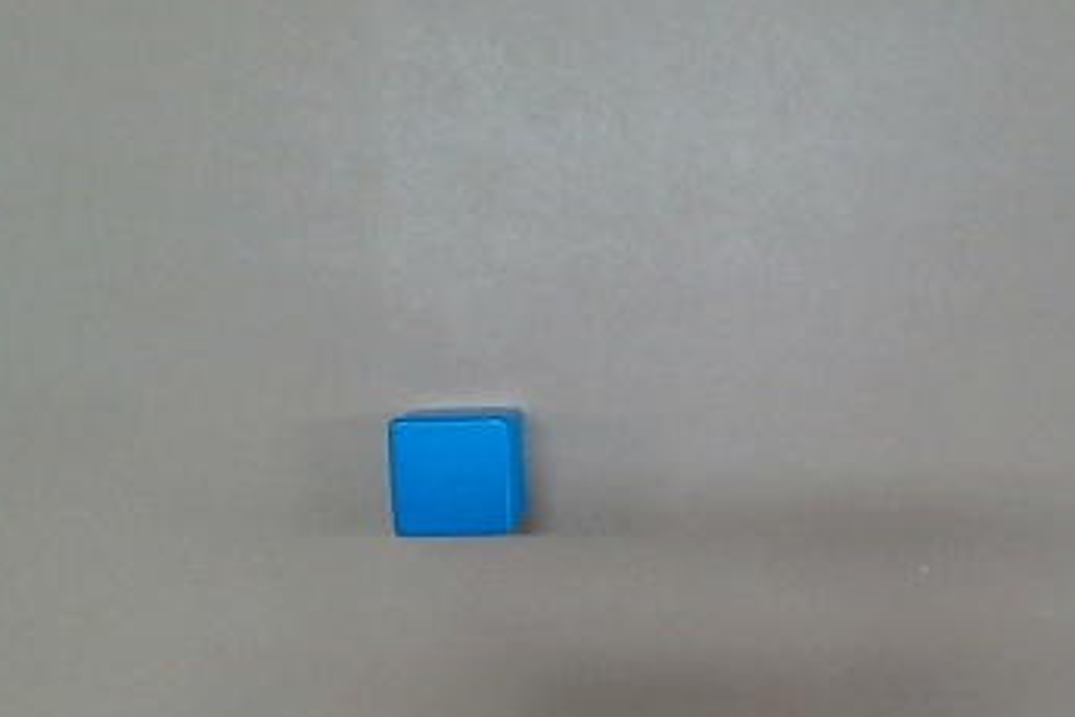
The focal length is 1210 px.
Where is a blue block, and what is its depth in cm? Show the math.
Location: (452, 457)
Opposite edges: (393, 473), (523, 473)
Size in pixels = 523 - 393 = 130 px
True size ≈ 5.4 cm
Distance = focal length * true size / size in pixels = 1210 * 5.4 / 130 = 50.3 cm
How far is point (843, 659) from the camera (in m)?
0.557
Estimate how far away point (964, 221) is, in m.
0.522
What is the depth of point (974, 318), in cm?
52.9
